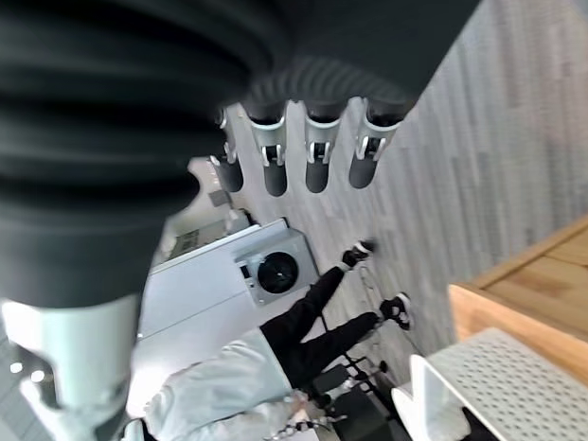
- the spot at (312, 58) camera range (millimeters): 79
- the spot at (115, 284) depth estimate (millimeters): 66
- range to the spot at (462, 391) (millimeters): 346
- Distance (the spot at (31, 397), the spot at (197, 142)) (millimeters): 93
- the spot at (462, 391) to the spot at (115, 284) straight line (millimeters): 411
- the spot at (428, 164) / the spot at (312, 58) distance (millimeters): 922
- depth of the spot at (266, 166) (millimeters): 170
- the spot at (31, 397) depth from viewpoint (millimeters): 84
